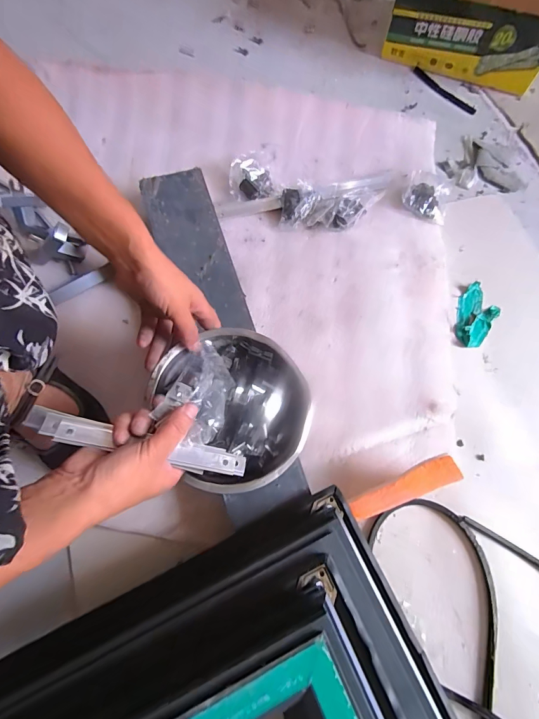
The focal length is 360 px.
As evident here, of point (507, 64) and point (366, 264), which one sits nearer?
point (366, 264)

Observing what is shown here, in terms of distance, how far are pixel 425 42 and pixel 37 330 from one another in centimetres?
91.7

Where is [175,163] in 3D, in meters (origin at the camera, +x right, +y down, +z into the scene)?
(-0.178, -0.373, 0.689)

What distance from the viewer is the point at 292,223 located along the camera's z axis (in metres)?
0.616

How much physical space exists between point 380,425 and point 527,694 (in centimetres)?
34.2

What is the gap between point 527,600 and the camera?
45.4 cm

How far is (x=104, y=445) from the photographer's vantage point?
1.054ft

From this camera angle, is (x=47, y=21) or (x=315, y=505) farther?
(x=47, y=21)

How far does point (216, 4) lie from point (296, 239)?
2.267 feet

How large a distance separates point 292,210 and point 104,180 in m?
0.345

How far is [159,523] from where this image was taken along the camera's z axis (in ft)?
1.503

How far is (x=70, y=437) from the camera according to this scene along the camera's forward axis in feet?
1.033

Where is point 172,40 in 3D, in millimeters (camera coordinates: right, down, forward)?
(-213, -703, 800)

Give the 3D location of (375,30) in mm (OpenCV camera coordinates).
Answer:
(251, -778, 857)

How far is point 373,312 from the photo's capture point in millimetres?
551

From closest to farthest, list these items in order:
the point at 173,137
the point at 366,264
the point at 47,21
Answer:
the point at 366,264 → the point at 173,137 → the point at 47,21

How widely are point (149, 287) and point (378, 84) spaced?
2.427ft

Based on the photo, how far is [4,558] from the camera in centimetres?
22.0

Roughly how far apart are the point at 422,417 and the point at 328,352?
0.528 feet

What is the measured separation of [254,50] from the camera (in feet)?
2.615

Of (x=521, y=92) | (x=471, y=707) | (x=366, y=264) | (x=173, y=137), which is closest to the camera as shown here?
(x=471, y=707)

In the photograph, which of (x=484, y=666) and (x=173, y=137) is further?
(x=173, y=137)

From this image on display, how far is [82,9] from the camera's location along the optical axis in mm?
843
